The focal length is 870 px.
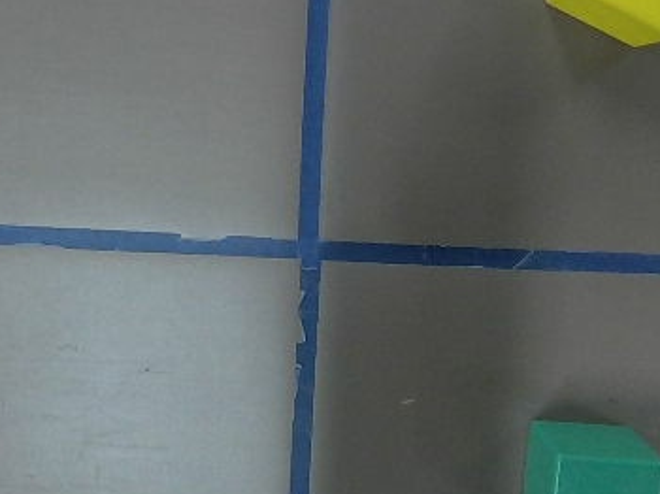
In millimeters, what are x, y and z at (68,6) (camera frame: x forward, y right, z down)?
(406, -122, -113)

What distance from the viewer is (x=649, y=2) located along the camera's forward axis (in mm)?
365

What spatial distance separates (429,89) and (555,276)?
0.11 metres

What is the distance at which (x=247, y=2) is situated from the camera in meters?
0.41

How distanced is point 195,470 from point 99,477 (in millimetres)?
50

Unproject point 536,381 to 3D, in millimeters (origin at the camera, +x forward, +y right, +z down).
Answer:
(436, 101, 67)

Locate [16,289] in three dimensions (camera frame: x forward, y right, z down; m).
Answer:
(0.424, -0.155, 0.021)

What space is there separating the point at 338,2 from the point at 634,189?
0.17 metres

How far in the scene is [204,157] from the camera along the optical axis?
41.8 centimetres

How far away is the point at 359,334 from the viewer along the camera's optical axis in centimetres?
43.1

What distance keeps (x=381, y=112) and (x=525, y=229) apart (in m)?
0.09

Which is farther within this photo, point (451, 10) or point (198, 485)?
point (198, 485)

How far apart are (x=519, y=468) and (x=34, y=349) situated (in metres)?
0.25

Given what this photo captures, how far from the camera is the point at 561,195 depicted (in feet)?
1.39

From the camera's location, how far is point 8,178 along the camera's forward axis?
1.365 ft

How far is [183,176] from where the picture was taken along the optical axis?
418mm

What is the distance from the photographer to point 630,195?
42.5 centimetres

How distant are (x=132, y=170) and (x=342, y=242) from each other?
107mm

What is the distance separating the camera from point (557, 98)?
41.9cm
